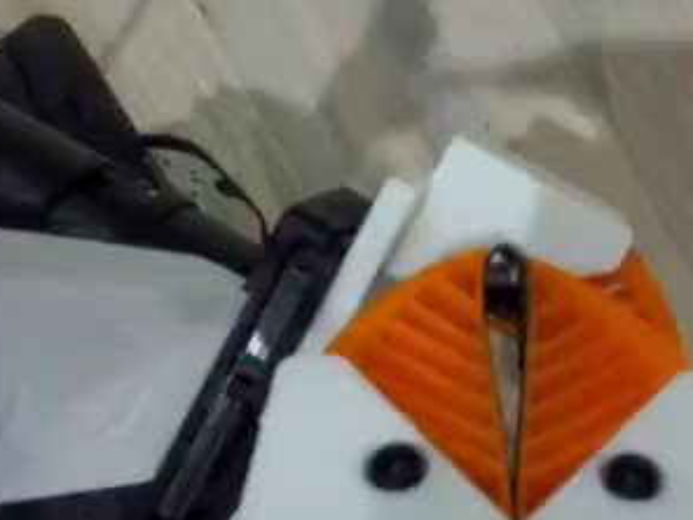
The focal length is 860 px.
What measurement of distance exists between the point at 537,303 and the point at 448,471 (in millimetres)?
45

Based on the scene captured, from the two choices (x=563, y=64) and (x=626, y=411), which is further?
(x=563, y=64)

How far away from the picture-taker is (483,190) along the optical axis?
209 mm

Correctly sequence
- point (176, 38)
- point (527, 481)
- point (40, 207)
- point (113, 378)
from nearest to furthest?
point (527, 481), point (113, 378), point (40, 207), point (176, 38)

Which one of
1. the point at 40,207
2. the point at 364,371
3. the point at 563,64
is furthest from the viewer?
the point at 563,64

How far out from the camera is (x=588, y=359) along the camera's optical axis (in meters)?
0.14

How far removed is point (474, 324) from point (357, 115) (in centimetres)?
26.9

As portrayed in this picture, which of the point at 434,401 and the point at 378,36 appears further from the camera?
the point at 378,36

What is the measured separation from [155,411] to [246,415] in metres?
0.02

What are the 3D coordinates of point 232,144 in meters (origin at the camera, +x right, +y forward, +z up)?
(-0.053, 0.427, 0.056)

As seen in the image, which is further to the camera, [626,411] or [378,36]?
[378,36]

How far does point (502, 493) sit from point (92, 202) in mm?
155

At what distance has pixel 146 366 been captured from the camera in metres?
0.21

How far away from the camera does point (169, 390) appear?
0.703 feet

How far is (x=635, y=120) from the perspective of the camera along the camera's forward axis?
0.36m

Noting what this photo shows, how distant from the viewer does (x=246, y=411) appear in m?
0.23

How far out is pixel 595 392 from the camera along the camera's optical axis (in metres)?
0.13

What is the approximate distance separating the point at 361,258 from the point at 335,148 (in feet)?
0.68

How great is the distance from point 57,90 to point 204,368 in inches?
10.28

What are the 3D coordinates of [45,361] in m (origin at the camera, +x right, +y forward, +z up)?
(-0.059, 0.187, -0.020)

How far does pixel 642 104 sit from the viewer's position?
36.3cm

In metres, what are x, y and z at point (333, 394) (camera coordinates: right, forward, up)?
(-0.002, 0.138, -0.021)

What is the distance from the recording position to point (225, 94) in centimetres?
42.3
